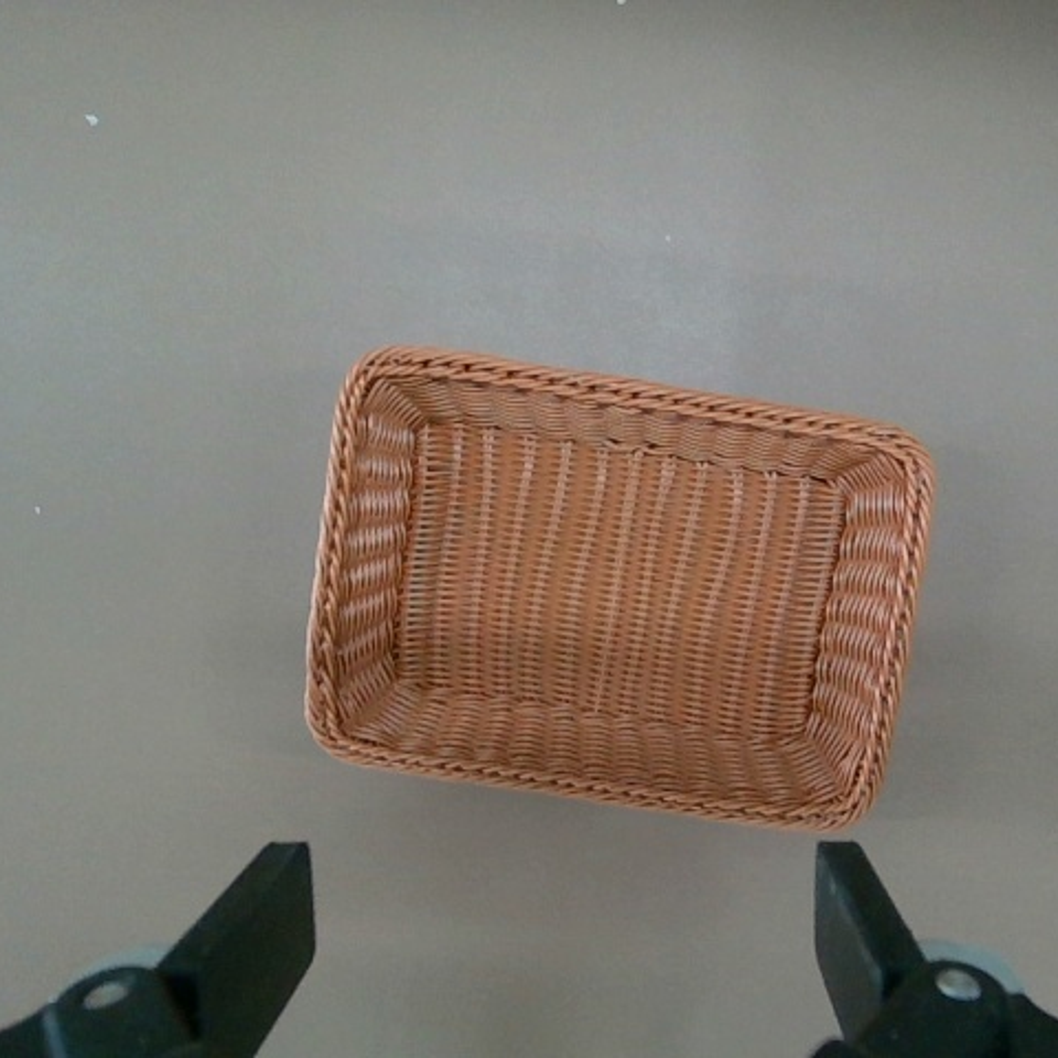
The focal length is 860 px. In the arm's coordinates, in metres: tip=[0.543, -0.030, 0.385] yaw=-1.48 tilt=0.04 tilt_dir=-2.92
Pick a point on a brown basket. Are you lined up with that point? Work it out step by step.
Brown basket: pixel (605, 589)
Spot straight below the gripper: (601, 556)
Error right in the image ≈ 0.002 m
Error up in the image ≈ -0.021 m
Image right, in the arm's axes = (cos(yaw), sin(yaw)) = (cos(-1.48), sin(-1.48)) = (0.091, -0.996)
Image up, in the arm's axes = (-sin(yaw), cos(yaw)) = (0.996, 0.091)
Move = error right · image right + error up · image up = 0.002 · (0.091, -0.996) + (-0.021) · (0.996, 0.091) = (-0.021, -0.004) m
Target = tip + move = (0.543, -0.030) + (-0.021, -0.004) = (0.522, -0.034) m
Length of the move = √((-0.021)² + (-0.004)²) = 0.021 m
Lined up (within 0.02 m)? 0.021 ≥ 0.02, so no
